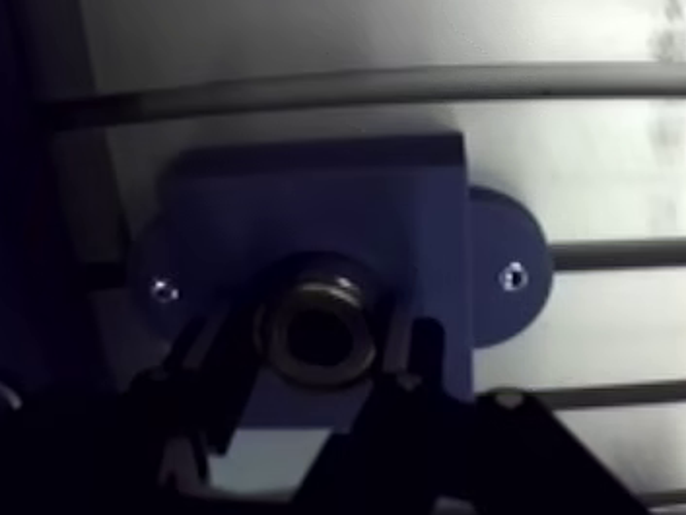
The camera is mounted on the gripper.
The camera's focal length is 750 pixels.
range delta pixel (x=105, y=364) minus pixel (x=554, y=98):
5.1 centimetres
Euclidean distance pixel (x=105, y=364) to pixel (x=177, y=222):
7.6 centimetres
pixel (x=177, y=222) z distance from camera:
18.0 centimetres
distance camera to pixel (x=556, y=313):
20.7 centimetres
